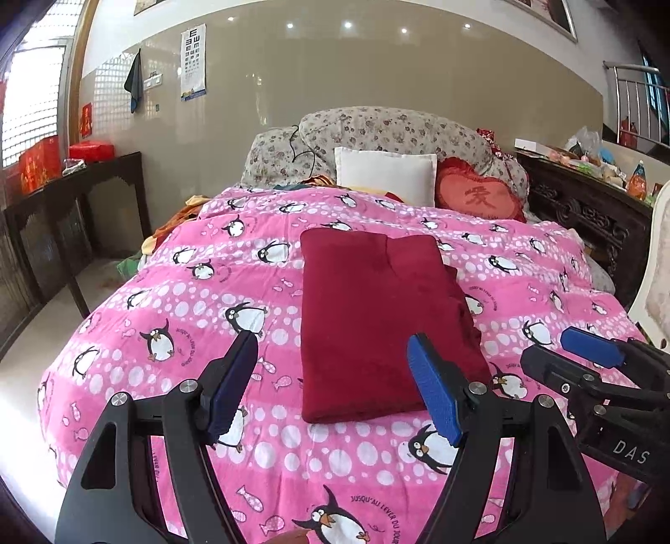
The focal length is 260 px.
- How far off is the spot at pixel 282,113 from whoever took this picture? Report lengths in metres. No need to be exact. Digits only.
= 1.17
- Estimate the camera's range to the pink penguin-print quilt at 176,301. Report lengths in metres. No need to be exact. Digits only.
= 0.29
- Would you say the folded dark red garment at 377,318 is behind the white pillow at 385,176, depth-wise, from the camera's view? Answer yes or no.
= No
- What is the distance between the camera and the spot at pixel 305,73? Report lengths in metres. No need to be exact. Digits only.
= 1.05
- distance camera the spot at pixel 382,165
Report lengths in metres. No need to be exact. Digits only.
= 0.90
- How far does the white pillow at 385,176 sit from the pink penguin-print quilt at 176,301? Report lengths in metres. No need to be exact. Digits only.
= 0.82
- camera to the spot at pixel 161,221 distance pls
Report lengths in metres. No need to be exact. Digits only.
= 1.51
